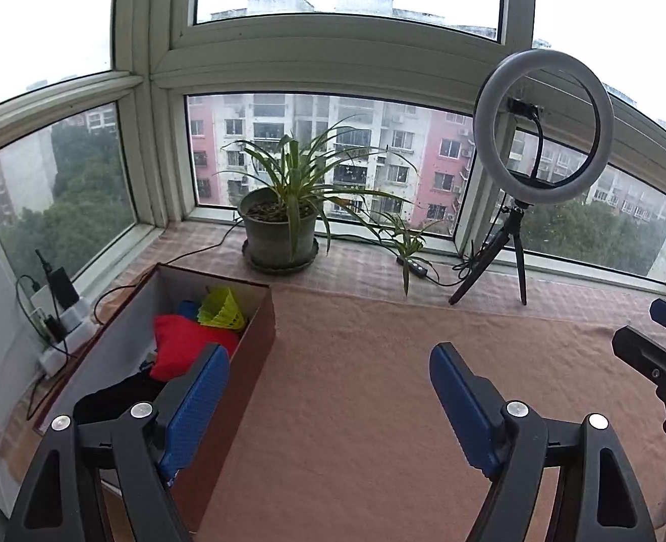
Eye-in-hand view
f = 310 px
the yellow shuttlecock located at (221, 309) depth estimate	38.3 cm
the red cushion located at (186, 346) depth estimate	32.1 cm
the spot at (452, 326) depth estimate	48.9 cm
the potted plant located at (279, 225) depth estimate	49.7 cm
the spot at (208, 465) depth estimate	24.8 cm
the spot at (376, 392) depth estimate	38.7 cm
